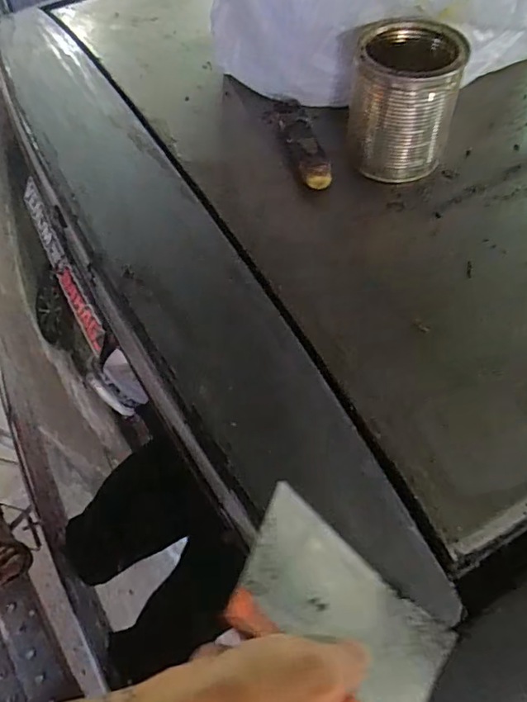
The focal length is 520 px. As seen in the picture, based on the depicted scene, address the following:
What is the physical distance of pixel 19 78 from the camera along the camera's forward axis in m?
0.735

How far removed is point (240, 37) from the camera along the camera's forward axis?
1.987 ft

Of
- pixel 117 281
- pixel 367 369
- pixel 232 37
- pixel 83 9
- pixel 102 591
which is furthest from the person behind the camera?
pixel 102 591

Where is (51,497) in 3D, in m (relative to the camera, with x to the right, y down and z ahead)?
(-0.544, 0.376, 1.345)

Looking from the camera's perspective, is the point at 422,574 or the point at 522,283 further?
the point at 522,283

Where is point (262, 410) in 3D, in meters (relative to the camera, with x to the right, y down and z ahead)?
(-0.001, 0.046, 0.412)

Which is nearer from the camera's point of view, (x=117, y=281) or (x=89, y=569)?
(x=117, y=281)

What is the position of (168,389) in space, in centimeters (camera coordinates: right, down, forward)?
(-7.9, 3.2, 43.5)

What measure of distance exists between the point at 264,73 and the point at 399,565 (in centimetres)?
53.0

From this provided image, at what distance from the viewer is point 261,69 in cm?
59.9

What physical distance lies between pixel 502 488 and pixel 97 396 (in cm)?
111.4

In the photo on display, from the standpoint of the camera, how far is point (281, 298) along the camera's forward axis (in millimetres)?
469

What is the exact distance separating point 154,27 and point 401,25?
0.437 meters

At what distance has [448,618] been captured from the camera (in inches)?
13.53

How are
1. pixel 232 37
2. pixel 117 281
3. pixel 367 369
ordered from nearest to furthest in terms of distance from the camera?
pixel 367 369 → pixel 117 281 → pixel 232 37

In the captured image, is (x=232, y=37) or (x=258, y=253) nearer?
(x=258, y=253)

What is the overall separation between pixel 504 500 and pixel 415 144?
1.078 ft

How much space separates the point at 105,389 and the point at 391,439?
1.037 meters

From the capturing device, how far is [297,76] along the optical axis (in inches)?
22.18

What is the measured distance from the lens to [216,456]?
1.319 feet

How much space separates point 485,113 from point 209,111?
319 mm

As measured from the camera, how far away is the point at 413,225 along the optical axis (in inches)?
19.79

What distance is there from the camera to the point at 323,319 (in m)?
0.457
